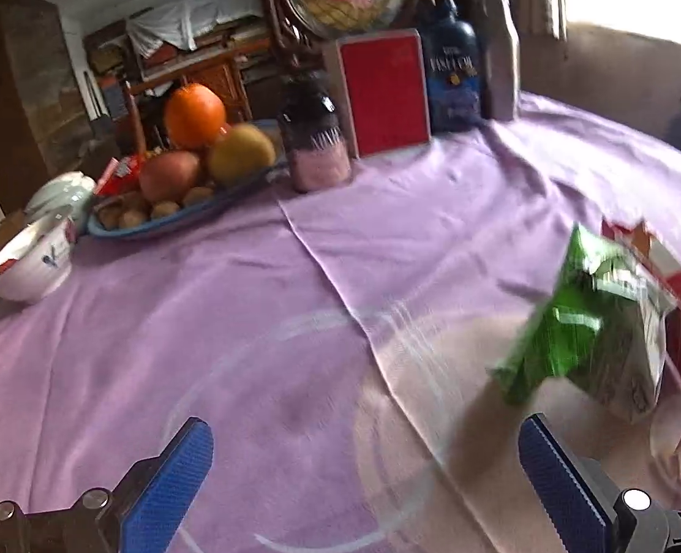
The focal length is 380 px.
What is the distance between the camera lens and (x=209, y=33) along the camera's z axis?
3550mm

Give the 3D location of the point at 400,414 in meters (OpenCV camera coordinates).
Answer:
(0.026, 0.060, 0.156)

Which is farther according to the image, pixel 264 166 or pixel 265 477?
pixel 264 166

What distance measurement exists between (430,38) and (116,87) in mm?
4384

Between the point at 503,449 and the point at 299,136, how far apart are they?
30.0 cm

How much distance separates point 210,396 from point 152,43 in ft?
15.244

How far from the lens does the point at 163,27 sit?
3246 mm

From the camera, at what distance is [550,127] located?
0.432 meters

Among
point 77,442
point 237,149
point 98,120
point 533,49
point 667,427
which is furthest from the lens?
point 98,120

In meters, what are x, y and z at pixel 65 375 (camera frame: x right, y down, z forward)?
(-0.202, 0.065, 0.215)

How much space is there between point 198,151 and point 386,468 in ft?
1.233

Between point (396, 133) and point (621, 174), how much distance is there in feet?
0.832

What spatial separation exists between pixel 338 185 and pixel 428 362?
0.748ft

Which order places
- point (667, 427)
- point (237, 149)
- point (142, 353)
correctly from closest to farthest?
1. point (667, 427)
2. point (142, 353)
3. point (237, 149)

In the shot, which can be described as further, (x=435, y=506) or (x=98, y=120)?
(x=98, y=120)

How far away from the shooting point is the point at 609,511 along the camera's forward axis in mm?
52

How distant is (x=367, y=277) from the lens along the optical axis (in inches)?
9.40

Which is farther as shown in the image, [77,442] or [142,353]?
[142,353]

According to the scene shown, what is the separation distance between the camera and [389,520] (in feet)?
0.390

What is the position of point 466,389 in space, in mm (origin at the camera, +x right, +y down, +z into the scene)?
(57, 51, 160)

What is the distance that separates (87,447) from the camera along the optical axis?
0.533ft

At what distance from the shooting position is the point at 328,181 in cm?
35.3

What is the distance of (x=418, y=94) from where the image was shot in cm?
38.8
